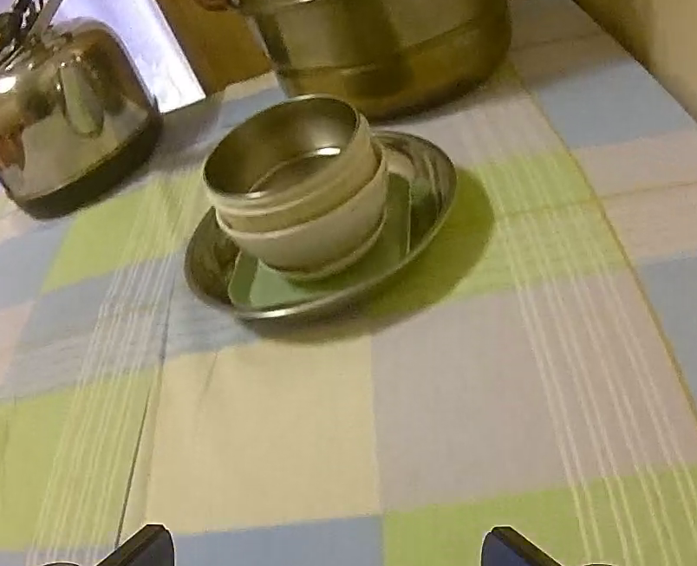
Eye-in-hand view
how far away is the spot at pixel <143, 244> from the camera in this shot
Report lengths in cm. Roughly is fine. 61 centimetres from the camera.
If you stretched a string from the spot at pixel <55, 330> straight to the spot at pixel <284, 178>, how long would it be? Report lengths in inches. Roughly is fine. It comes to 10 inches.
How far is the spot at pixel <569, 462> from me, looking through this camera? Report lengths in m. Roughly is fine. Roughly 0.30 metres from the viewpoint.
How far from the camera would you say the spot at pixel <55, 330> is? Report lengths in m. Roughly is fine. Depth: 0.55 metres.
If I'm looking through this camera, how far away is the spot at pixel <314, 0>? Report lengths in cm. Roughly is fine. 53 centimetres, roughly.
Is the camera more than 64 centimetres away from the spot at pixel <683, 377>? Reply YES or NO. NO
